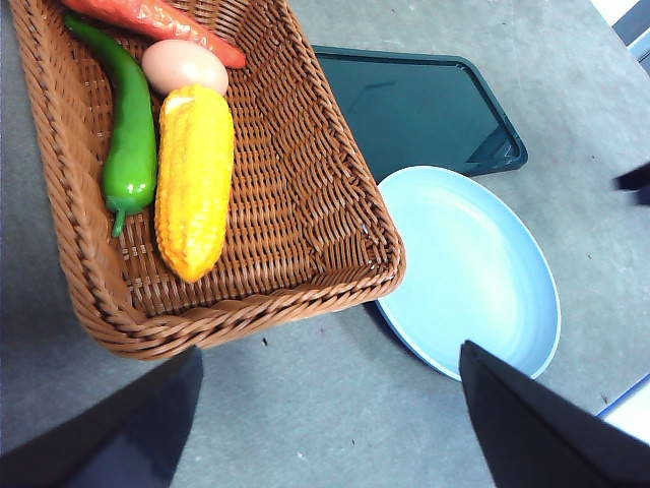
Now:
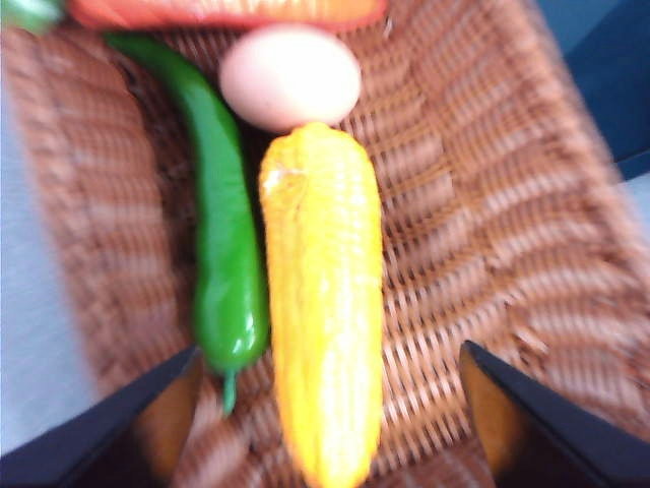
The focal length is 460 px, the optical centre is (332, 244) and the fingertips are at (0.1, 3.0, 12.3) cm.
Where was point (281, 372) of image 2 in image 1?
[164, 200]
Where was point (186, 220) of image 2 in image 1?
[98, 137]
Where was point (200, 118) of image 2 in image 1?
[125, 71]
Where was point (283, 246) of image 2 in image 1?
[174, 136]
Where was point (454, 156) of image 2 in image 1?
[278, 145]
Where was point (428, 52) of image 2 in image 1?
[266, 92]
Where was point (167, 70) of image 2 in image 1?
[106, 46]
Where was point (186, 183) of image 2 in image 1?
[102, 116]
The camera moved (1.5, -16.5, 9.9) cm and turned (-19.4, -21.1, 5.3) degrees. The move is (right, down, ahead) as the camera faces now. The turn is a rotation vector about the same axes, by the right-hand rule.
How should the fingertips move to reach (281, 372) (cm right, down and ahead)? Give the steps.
Match in image 1: (164, 200)
Lens distortion: small
With the camera's turn undone = (164, 200) rotated by (19.4, 21.1, -5.3) degrees = (324, 47)
Parallax in y = 47 - 372 = -325 px
Pixels from centre = 47 - 244 = -197 px
Depth = (focal length * move down - pixels from centre * move ahead) / parallax = (460 * (-16.5) - (-197) * 9.9) / (-325) = (-7590 - (-1950.3)) / (-325) = -5639.7 / (-325) = 17.4 cm
Right of the camera = (x - centre x) * depth / focal length = (281 - 332) * 17.4 / 460 = -1.9 cm
Down from the camera = (y - centre y) * depth / focal length = (372 - 244) * 17.4 / 460 = 4.8 cm
Offset = (right, down, depth) - fingertips = (-1.9, 4.8, 17.4) - (0.1, 3.0, 12.3) = (-2.0, 1.8, 5.1) cm
If I closed now, would that point be between the fingertips? no
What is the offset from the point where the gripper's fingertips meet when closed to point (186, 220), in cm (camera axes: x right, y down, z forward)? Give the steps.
Match in image 1: (98, 137)
Lens distortion: small
With the camera's turn undone = (98, 137) rotated by (19.4, 21.1, -5.3) degrees = (253, -9)
Parallax in y = -9 - 220 = -229 px
Pixels from centre = -9 - 244 = -253 px
Depth = (focal length * move down - pixels from centre * move ahead) / parallax = (460 * (-16.5) - (-253) * 9.9) / (-229) = (-7590 - (-2504.7)) / (-229) = -5085.3 / (-229) = 22.2 cm
Right of the camera = (x - centre x) * depth / focal length = (186 - 332) * 22.2 / 460 = -7.0 cm
Down from the camera = (y - centre y) * depth / focal length = (220 - 244) * 22.2 / 460 = -1.2 cm
Offset = (right, down, depth) - fingertips = (-7.0, -1.2, 22.2) - (0.1, 3.0, 12.3) = (-7.1, -4.2, 9.9) cm
If I closed now, would that point be between the fingertips? no
